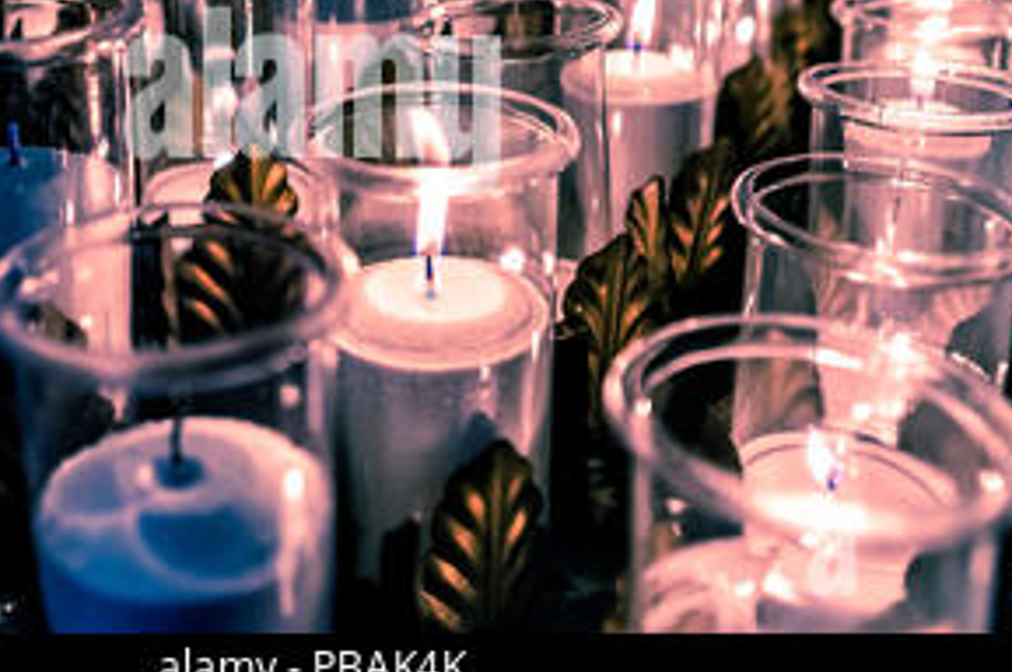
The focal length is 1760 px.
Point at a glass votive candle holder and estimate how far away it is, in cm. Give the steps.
Pixel: (439, 292)
Edge pixels: (376, 579), (460, 85)
Size in pixels = sqrt((460 - 376)**2 + (579 - 85)**2) = 501 px
Actual size ~ 11.4 cm
Distance = focal length * actual size / size in pixels = 1760 * 11.4 / 501 = 40.0 cm
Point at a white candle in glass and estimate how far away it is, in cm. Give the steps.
Pixel: (435, 379)
Edge pixels: (365, 575), (477, 260)
Size in pixels = sqrt((477 - 365)**2 + (575 - 260)**2) = 334 px
Actual size ~ 7.4 cm
Distance = focal length * actual size / size in pixels = 1760 * 7.4 / 334 = 39.0 cm
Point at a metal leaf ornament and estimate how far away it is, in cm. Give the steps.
Pixel: (481, 544)
Edge pixels: (460, 631), (506, 442)
Size in pixels = sqrt((506 - 460)**2 + (631 - 442)**2) = 195 px
Actual size ~ 4.1 cm
Distance = focal length * actual size / size in pixels = 1760 * 4.1 / 195 = 37.0 cm
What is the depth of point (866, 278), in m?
0.376
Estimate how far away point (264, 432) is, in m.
0.352
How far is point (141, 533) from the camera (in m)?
0.336
